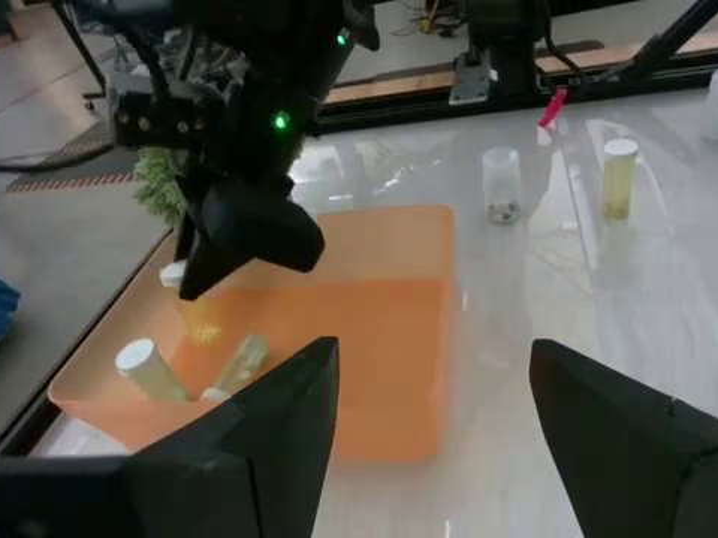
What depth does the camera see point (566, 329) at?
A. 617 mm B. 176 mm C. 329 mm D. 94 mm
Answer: C. 329 mm
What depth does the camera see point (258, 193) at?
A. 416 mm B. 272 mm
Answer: B. 272 mm
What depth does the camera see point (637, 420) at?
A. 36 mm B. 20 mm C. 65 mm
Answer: C. 65 mm
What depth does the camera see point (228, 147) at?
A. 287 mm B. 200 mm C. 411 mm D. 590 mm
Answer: A. 287 mm
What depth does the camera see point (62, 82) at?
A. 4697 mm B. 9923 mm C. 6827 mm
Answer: A. 4697 mm
